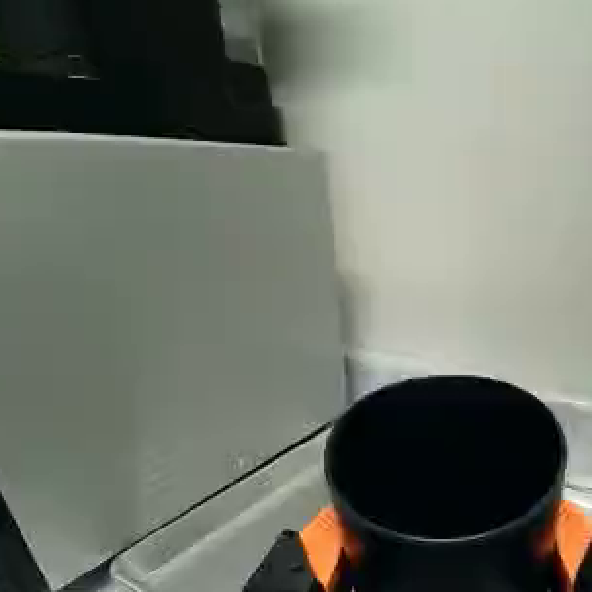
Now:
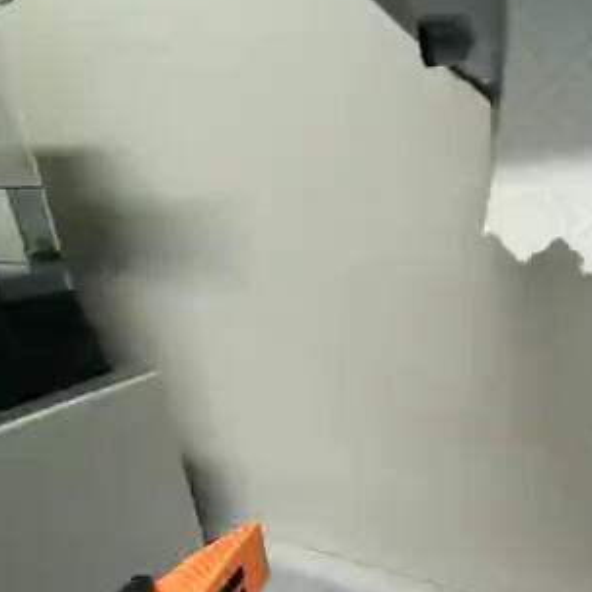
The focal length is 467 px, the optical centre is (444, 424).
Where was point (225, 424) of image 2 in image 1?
[365, 234]
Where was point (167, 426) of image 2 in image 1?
[328, 208]
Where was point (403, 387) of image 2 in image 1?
[544, 167]
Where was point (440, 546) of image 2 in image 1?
[559, 339]
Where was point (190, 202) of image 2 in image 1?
[361, 1]
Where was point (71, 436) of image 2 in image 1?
[267, 180]
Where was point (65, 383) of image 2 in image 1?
[259, 143]
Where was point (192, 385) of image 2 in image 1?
[338, 196]
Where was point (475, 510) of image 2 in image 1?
out of view
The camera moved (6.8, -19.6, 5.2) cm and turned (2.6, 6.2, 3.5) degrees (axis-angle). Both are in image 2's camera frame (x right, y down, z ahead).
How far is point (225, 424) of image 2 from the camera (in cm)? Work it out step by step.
In image 1: (365, 234)
Lens distortion: small
Without the rotation = (365, 234) rotated by (-2.6, -6.2, -3.5) degrees = (303, 260)
Disparity in y = 260 - 424 = -164 px
Pixels from centre = 260 - 424 = -164 px
Depth = (focal length * move down - pixels from centre * move ahead) / disparity = (467 * (-19.6) - (-164) * 5.2) / (-164) = (-9153.2 - (-852.8)) / (-164) = -8300.4 / (-164) = 50.6 cm
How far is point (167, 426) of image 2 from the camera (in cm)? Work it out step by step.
In image 1: (328, 208)
Lens distortion: small
Without the rotation = (328, 208) rotated by (-2.6, -6.2, -3.5) degrees = (263, 235)
Disparity in y = 235 - 426 = -191 px
Pixels from centre = 235 - 424 = -189 px
Depth = (focal length * move down - pixels from centre * move ahead) / disparity = (467 * (-19.6) - (-189) * 5.2) / (-191) = (-9153.2 - (-982.8)) / (-191) = -8170.4 / (-191) = 42.8 cm
